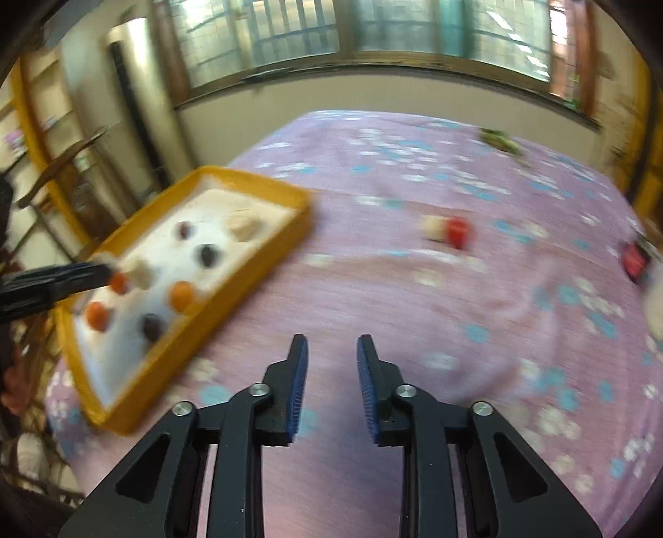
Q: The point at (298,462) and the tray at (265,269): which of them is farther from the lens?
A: The tray at (265,269)
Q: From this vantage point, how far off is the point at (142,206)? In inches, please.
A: ~31.8 inches
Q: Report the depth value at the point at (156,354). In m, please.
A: ~0.153 metres
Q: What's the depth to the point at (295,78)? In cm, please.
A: ~104.5 centimetres
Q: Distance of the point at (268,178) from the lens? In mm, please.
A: ~283 millimetres
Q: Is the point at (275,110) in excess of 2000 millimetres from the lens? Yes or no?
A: No
